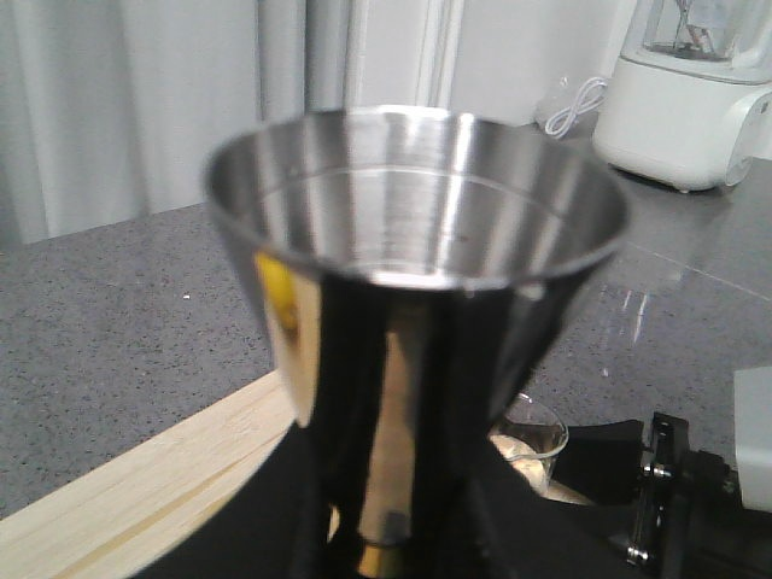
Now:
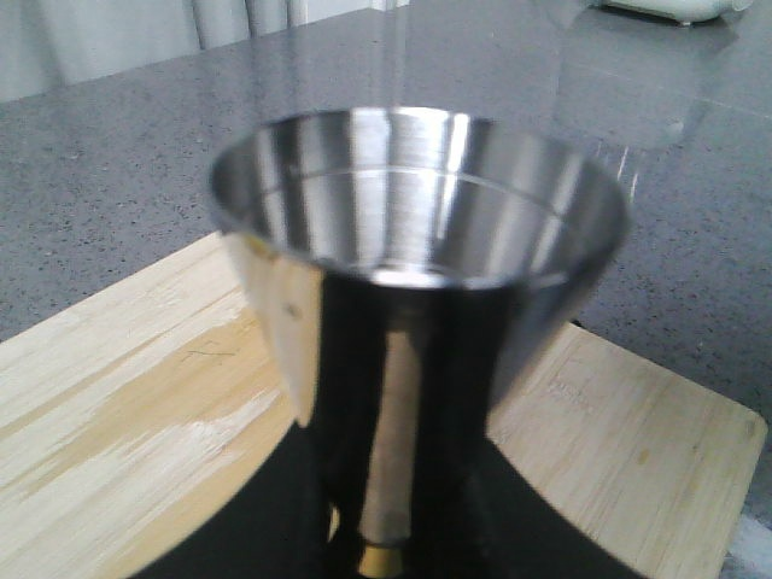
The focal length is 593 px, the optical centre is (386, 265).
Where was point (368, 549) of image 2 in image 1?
moved
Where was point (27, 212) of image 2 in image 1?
[124, 334]
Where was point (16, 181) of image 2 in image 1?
[114, 303]
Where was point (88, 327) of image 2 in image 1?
[183, 449]
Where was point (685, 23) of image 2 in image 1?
[683, 191]
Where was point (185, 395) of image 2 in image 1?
hidden
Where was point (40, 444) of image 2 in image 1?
[150, 549]
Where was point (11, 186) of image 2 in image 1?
[110, 307]
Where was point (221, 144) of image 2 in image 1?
hidden
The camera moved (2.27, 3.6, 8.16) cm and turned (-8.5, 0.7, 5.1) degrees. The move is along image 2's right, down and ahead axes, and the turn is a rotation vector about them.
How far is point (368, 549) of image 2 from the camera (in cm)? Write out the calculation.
In image 1: it moved, so can't triangulate
Depth by eye ≈ 9.0 cm
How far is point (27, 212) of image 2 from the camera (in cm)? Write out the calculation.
In image 1: (124, 334)
Lens distortion: small
With the camera's turn undone = (124, 334) rotated by (8.5, -0.7, -5.1) degrees = (121, 269)
Disparity in x = 121 - 27 = 94 px
Pixels from centre = 121 - 386 = -265 px
Depth = (focal length * move right - pixels from centre * move ahead) / disparity = (593 * 2.27 - (-265) * 8.16) / 94 = (1346.11 - (-2162.4)) / 94 = 3508.51 / 94 = 37.3 cm
